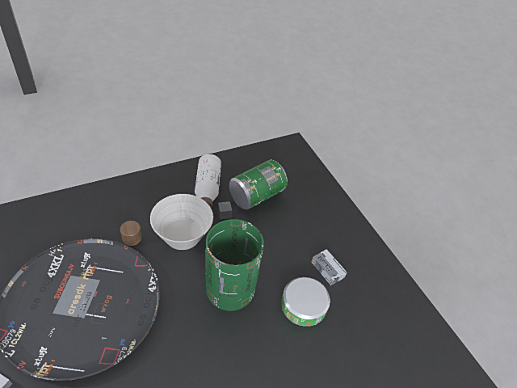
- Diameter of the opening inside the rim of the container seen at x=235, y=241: 89 mm
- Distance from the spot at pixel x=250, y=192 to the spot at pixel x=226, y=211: 63 mm
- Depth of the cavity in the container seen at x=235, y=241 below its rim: 141 mm
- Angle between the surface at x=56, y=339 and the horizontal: 0°
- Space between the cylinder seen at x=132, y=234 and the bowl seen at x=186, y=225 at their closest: 30 mm
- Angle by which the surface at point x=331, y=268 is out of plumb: 89°
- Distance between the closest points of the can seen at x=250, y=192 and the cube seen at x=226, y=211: 20 mm
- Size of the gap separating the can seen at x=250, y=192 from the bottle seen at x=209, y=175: 22 mm
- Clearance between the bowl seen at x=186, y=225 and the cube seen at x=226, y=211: 39 mm
